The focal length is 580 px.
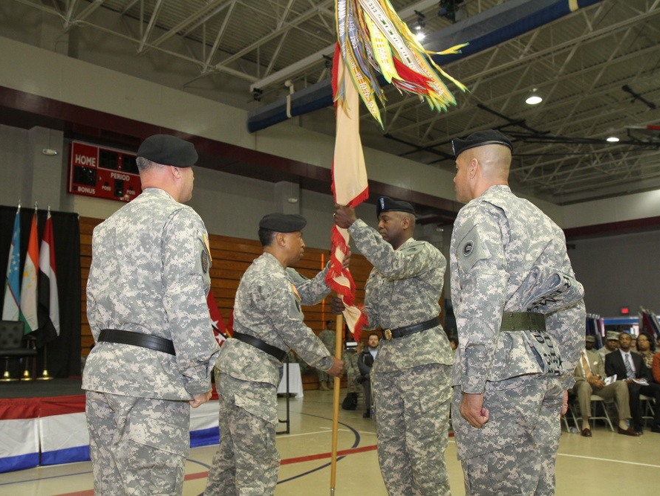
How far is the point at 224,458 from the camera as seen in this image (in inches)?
115

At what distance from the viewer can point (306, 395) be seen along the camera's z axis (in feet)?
37.0

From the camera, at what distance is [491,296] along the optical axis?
186cm

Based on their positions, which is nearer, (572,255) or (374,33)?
(374,33)

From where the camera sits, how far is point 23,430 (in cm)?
474

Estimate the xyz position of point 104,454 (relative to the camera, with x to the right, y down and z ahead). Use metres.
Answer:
(-0.74, 0.68, 1.90)

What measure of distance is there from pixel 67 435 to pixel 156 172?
12.5 ft

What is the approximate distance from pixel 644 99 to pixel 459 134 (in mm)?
4219

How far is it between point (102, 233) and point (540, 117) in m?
14.2

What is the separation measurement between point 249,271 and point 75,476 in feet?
8.33

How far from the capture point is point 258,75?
11.0m

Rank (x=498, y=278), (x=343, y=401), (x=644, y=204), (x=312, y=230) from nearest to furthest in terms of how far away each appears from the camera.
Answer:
1. (x=498, y=278)
2. (x=343, y=401)
3. (x=312, y=230)
4. (x=644, y=204)

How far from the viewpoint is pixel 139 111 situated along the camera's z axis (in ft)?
32.0

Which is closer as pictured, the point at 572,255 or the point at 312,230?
the point at 312,230

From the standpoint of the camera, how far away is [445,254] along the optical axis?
16.5m

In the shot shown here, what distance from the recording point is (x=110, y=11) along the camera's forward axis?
1000cm

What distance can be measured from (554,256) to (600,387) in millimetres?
6609

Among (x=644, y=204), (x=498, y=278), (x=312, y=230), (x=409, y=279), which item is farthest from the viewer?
(x=644, y=204)

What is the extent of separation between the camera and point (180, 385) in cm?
189

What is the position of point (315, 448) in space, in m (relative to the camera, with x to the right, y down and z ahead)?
(-0.14, 1.93, 5.64)

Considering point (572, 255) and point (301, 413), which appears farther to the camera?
point (572, 255)

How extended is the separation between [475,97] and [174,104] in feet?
20.4

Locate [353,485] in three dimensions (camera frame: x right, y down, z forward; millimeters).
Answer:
(168, 1684, 4159)
